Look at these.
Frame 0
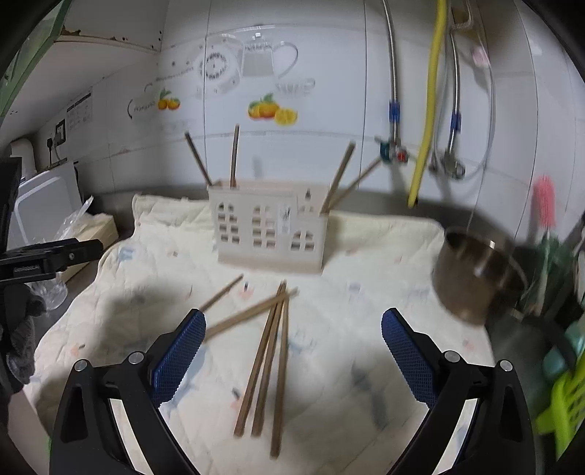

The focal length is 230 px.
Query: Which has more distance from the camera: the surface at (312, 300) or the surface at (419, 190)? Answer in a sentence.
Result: I'd go with the surface at (419, 190).
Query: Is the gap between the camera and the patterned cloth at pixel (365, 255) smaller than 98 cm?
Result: Yes.
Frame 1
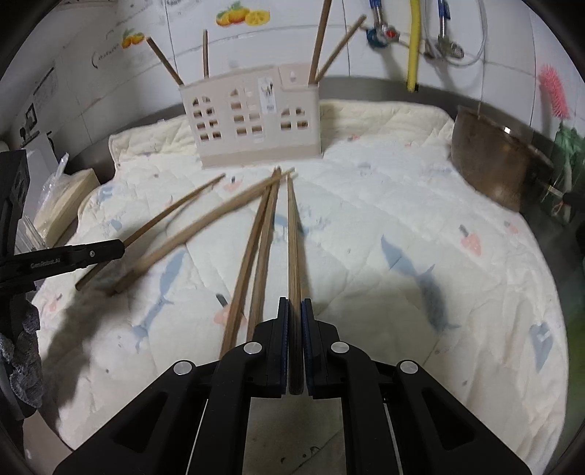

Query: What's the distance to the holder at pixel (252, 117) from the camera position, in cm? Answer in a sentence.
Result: It's about 25.9 cm away.
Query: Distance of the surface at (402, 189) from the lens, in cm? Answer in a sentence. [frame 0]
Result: It's about 43.7 cm away.
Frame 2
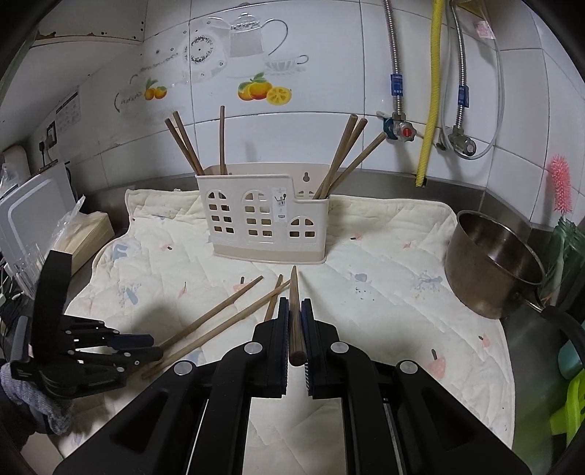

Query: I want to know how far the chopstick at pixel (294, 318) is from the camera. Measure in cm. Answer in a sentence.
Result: Its depth is about 10.8 cm.
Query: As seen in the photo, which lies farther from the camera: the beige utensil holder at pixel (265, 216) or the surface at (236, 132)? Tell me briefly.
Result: The surface at (236, 132), I'd say.
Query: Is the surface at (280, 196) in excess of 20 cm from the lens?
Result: Yes.
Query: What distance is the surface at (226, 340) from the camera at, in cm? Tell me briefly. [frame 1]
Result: Looks like 13.1 cm.
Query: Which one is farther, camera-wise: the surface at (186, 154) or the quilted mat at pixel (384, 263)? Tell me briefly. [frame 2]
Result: Farther: the quilted mat at pixel (384, 263)
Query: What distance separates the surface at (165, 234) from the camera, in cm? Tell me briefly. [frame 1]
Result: Somewhere near 22.1 cm.
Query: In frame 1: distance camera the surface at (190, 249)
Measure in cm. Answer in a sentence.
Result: The camera is 19.8 cm from the surface at (190, 249).
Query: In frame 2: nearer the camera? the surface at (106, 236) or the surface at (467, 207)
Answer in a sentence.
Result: I'd say the surface at (467, 207).
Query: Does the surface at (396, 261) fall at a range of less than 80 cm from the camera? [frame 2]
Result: Yes.
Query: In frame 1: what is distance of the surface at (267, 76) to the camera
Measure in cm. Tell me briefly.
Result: Depth: 21.5 cm.
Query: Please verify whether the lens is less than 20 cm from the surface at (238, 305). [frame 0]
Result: No.
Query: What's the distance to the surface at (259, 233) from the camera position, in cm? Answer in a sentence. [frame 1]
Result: The depth is 19.9 cm.
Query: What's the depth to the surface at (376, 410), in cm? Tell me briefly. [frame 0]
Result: Looks like 17.7 cm.
